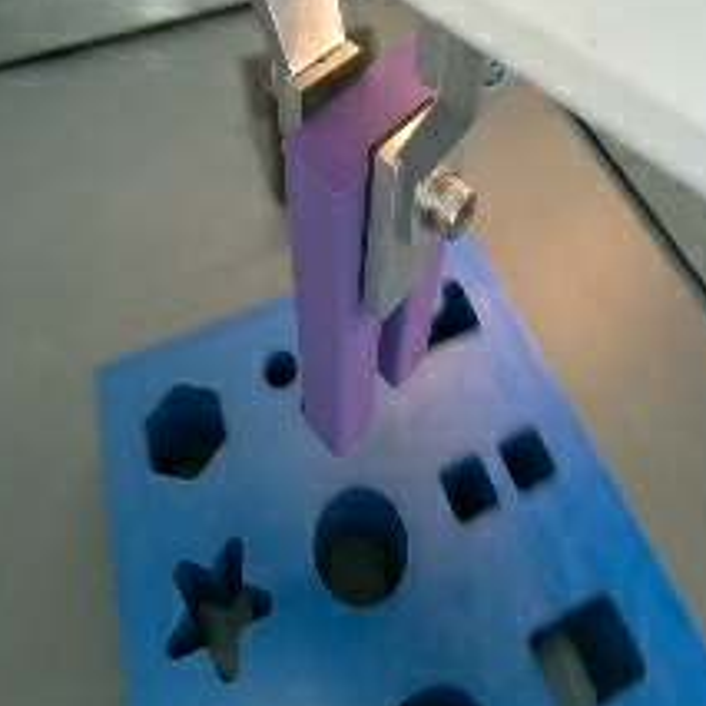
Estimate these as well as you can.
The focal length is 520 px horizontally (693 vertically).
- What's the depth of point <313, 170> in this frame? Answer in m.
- Approx. 0.118 metres.
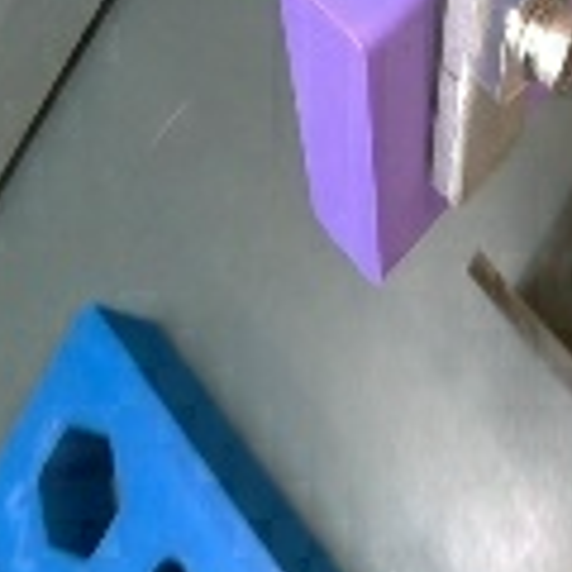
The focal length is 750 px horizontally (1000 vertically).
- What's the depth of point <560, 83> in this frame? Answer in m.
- Approx. 0.112 metres.
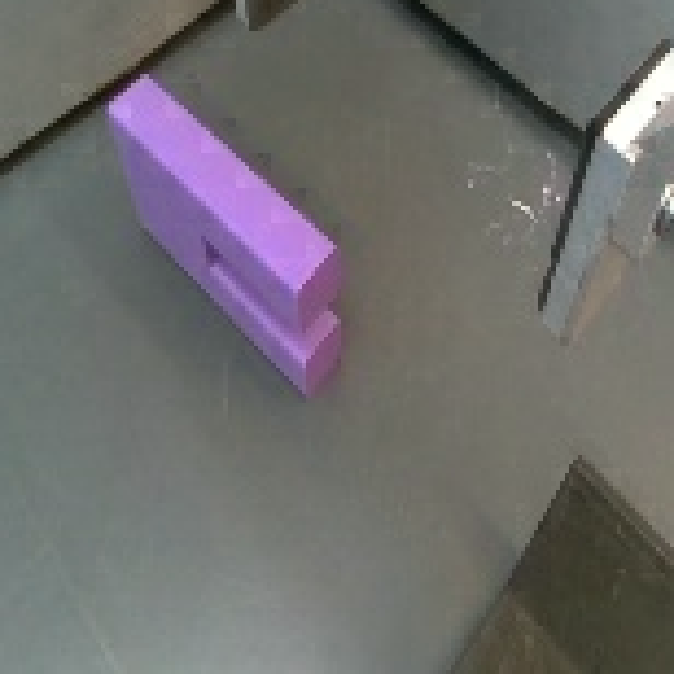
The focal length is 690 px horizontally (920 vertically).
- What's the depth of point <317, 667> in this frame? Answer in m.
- Approx. 0.224 metres.
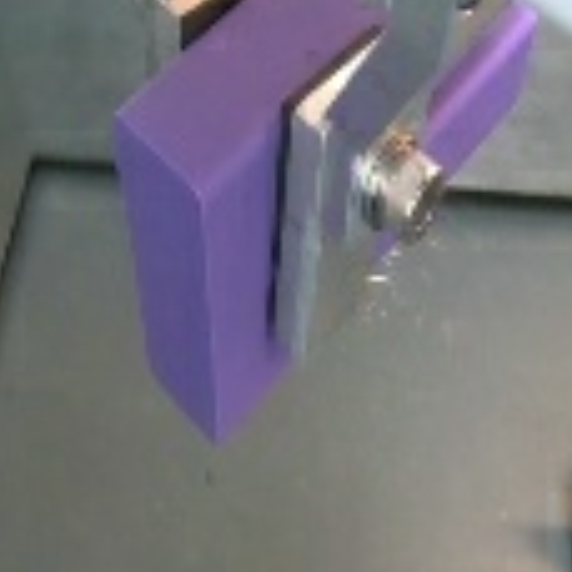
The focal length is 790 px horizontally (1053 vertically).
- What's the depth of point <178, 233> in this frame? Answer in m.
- Approx. 0.128 metres.
